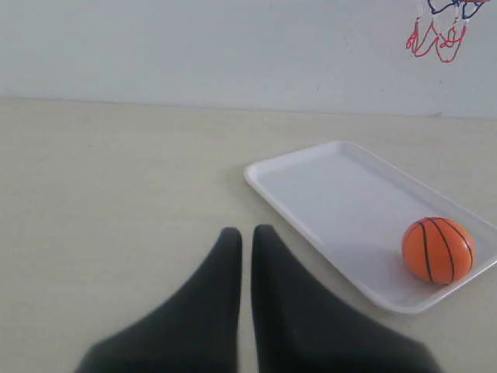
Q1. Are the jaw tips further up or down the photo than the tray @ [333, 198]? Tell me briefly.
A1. In the photo, the jaw tips appear further down.

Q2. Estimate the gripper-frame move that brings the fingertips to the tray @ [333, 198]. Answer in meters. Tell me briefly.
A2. Shift 0.106 meters right, 0.130 meters down and 0.334 meters forward.

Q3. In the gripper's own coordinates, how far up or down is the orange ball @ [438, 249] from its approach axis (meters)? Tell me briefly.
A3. Go 0.114 meters down.

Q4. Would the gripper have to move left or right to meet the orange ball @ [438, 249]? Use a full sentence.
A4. From the hand's current position, the orange ball @ [438, 249] is to the right.

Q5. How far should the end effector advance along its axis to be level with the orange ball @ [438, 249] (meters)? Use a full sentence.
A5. The fingertips would draw even with the orange ball @ [438, 249] after a forward move of 0.192 meters.

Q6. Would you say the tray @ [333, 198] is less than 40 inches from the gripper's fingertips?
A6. yes

